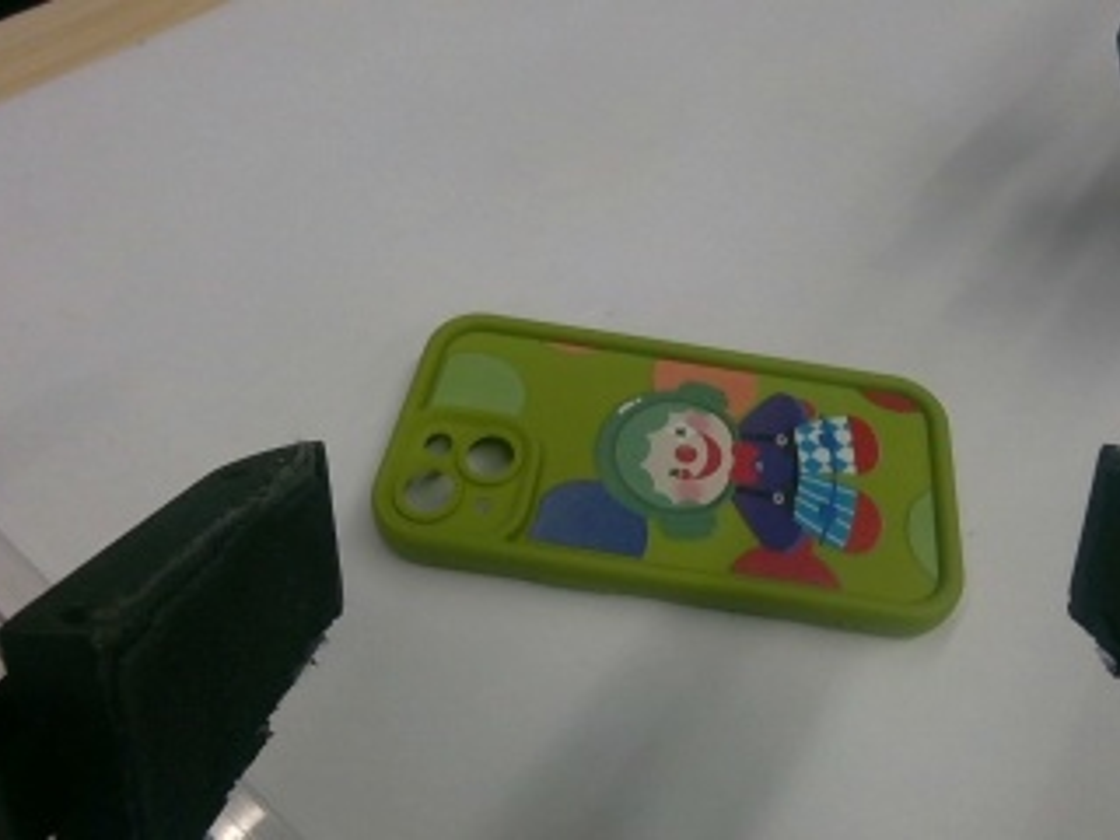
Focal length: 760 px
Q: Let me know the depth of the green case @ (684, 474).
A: Somewhere near 20.2 centimeters.
